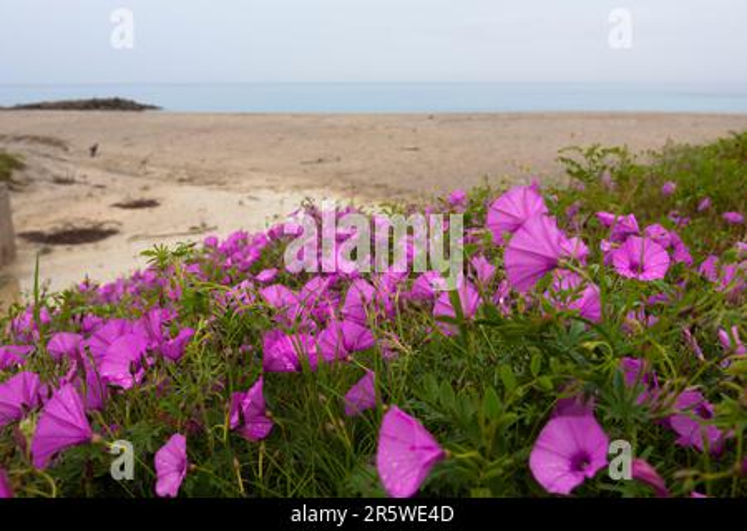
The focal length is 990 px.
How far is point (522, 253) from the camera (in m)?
0.509
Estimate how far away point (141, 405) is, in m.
0.536
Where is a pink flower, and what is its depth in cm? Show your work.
Pixel: (405, 453)
Edge pixels: (404, 412), (405, 496)
Apparent size = sqrt((405 - 404)**2 + (496 - 412)**2) = 84 px
Physical size ~ 4.0 cm
Depth = focal length * physical size / apparent size = 990 * 4.0 / 84 = 47.1 cm
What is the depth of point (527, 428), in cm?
51.3
